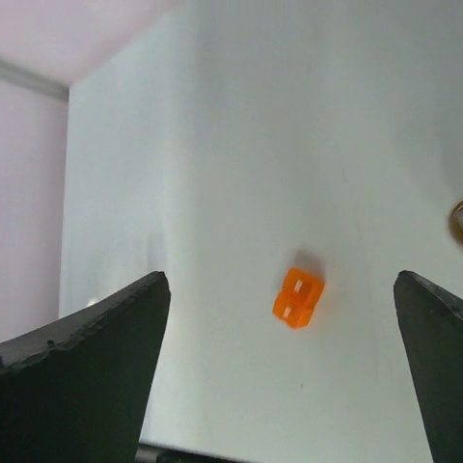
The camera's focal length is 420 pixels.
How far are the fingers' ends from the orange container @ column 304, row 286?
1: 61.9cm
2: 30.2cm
2
